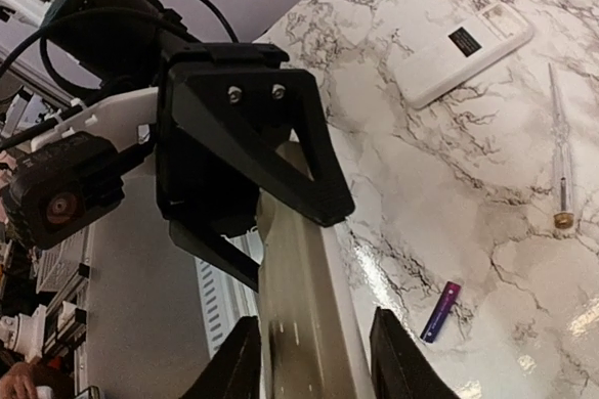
Estimate the distance from the camera to the white remote control at [484, 38]. Don't use digits.
=> Twenty-seven centimetres.
Is the white remote control at [484, 38] sitting left or right of the fingertips?
=> Right.
Tell me how much farther the gripper must advance to line up with the dark purple battery at [448, 297]. Don't use digits.
=> Eight centimetres.
hmm, the dark purple battery at [448, 297]... left of my hand or right?
=> Right.
